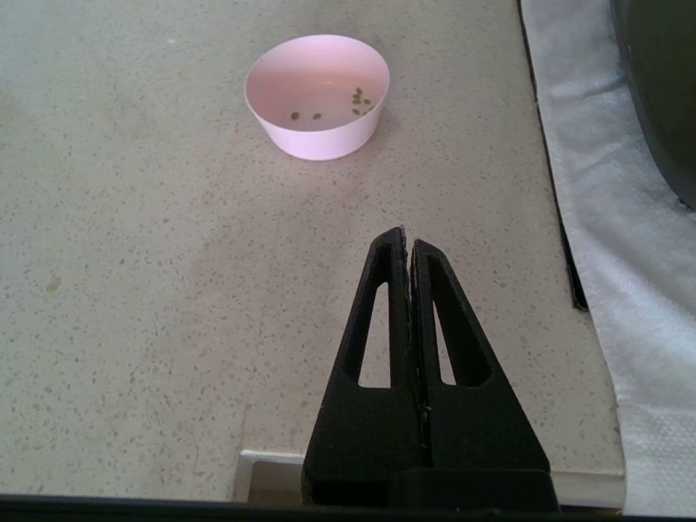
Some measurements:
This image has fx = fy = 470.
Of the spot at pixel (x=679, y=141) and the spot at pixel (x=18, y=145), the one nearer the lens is the spot at pixel (x=679, y=141).
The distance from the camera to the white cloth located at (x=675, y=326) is 31.1 centimetres.
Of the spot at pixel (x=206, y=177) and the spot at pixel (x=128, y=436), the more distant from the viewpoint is the spot at pixel (x=206, y=177).
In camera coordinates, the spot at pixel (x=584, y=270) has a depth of 33.8 centimetres.
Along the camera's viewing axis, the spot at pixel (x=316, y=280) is 35.5 centimetres out.
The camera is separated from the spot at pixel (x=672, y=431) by 28.2 centimetres.
